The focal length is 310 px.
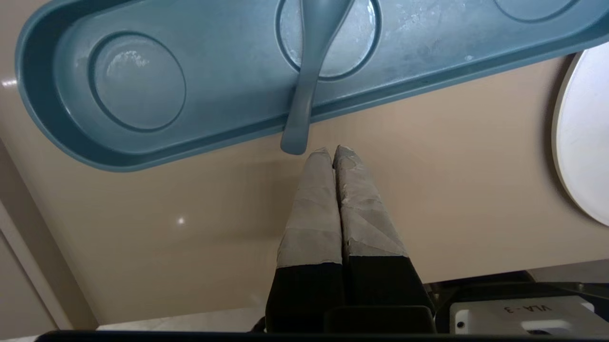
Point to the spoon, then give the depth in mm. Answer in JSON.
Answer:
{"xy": [309, 71], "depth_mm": 220}

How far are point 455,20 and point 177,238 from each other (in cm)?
29.6

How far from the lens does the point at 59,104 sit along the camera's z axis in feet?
0.74

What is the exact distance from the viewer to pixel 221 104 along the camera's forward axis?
230 mm

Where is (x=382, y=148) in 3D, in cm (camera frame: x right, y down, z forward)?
(6.7, -2.2, 26.6)

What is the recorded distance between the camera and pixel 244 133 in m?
0.23

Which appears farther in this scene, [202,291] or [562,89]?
[202,291]

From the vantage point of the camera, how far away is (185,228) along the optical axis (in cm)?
29.5

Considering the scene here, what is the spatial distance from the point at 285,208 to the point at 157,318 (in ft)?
0.65

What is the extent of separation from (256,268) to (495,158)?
0.24 meters

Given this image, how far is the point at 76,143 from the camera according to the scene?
22.5cm

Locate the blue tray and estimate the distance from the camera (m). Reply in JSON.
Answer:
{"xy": [57, 118], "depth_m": 0.222}

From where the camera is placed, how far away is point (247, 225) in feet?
0.96

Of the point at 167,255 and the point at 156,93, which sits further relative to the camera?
the point at 167,255

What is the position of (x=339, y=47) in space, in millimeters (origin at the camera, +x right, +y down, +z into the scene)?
(25, -90, 218)

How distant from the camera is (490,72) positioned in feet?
0.68

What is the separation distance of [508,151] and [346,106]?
0.16 meters

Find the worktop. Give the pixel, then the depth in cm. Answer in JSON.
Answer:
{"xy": [190, 228], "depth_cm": 29.5}

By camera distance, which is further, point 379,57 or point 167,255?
point 167,255

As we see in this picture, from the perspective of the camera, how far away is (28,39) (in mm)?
190
